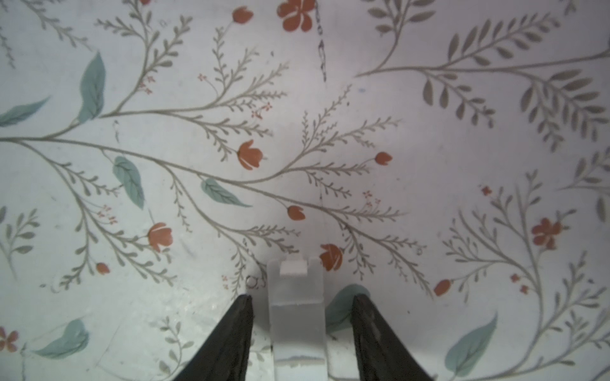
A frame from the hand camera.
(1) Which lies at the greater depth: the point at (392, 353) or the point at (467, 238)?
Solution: point at (467, 238)
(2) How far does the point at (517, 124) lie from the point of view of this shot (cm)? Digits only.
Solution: 9.2
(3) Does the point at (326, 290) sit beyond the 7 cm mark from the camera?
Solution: yes
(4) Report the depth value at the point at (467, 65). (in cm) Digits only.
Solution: 9.1
